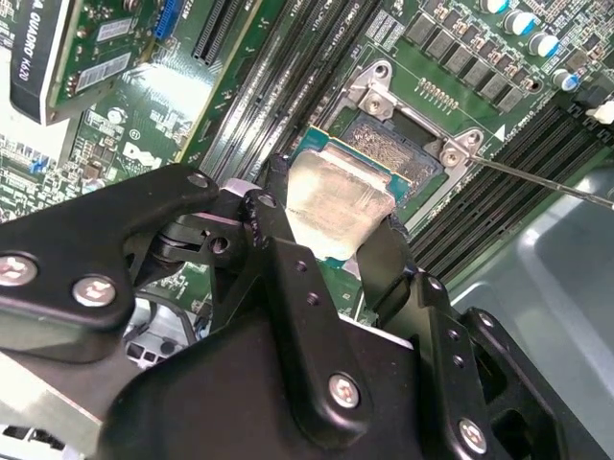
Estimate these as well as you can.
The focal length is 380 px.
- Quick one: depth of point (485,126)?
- 7 inches.
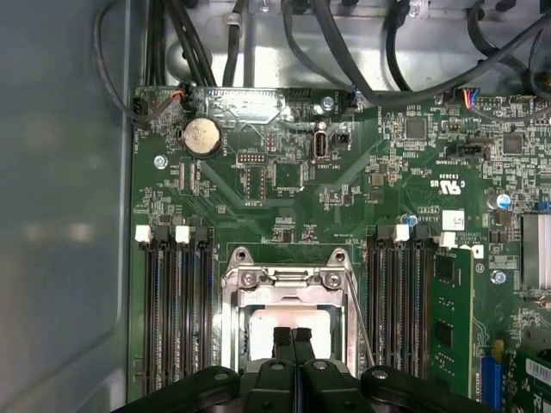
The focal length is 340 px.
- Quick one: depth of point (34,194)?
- 4 inches.
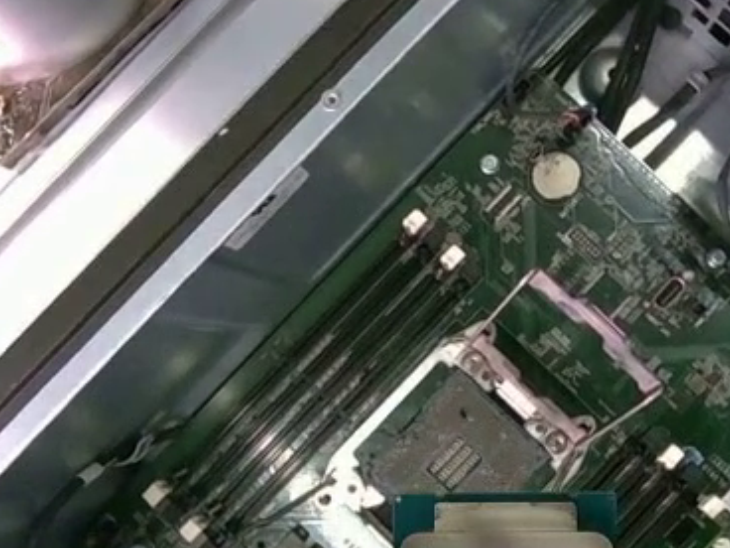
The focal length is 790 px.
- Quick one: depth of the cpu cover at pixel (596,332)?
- 12 inches.
